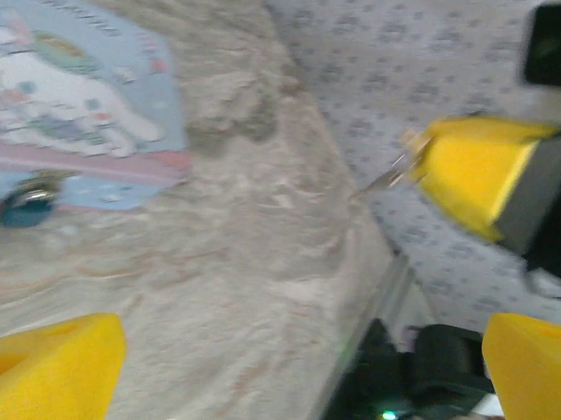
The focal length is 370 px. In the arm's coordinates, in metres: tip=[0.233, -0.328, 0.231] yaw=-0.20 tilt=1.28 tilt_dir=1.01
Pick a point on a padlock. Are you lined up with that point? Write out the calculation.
Padlock: pixel (23, 210)
Where the gripper would land if lowered vertically: (13, 411)
Gap right in the image ≈ -0.048 m (measured parallel to the ground, though from here the point appears right of the landing spot)
Gap up in the image ≈ 0.099 m
Image right, in the arm's axes = (cos(yaw), sin(yaw)) = (cos(-0.20), sin(-0.20)) = (0.980, -0.199)
Image up, in the arm's axes = (-sin(yaw), cos(yaw)) = (0.199, 0.980)
Move = gap right · image right + gap up · image up = -0.048 · (0.980, -0.199) + 0.099 · (0.199, 0.980) = (-0.027, 0.107) m
Target = tip + move = (0.233, -0.328) + (-0.027, 0.107) = (0.206, -0.221) m
Length of the move = √((-0.027)² + 0.107²) = 0.110 m
Lined up (within 0.02 m)? 0.110 ≥ 0.02, so no
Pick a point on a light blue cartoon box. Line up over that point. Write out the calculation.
Light blue cartoon box: pixel (79, 113)
Where the gripper would land if lowered vertically: (13, 411)
Gap right in the image ≈ -0.053 m (measured parallel to the ground, though from here the point appears right of the landing spot)
Gap up in the image ≈ 0.142 m
Image right, in the arm's axes = (cos(yaw), sin(yaw)) = (cos(-0.20), sin(-0.20)) = (0.980, -0.199)
Image up, in the arm's axes = (-sin(yaw), cos(yaw)) = (0.199, 0.980)
Move = gap right · image right + gap up · image up = -0.053 · (0.980, -0.199) + 0.142 · (0.199, 0.980) = (-0.024, 0.150) m
Target = tip + move = (0.233, -0.328) + (-0.024, 0.150) = (0.209, -0.178) m
Length of the move = √((-0.024)² + 0.150²) = 0.152 m
Lined up before moving (within 0.02 m)? 0.152 ≥ 0.02, so no
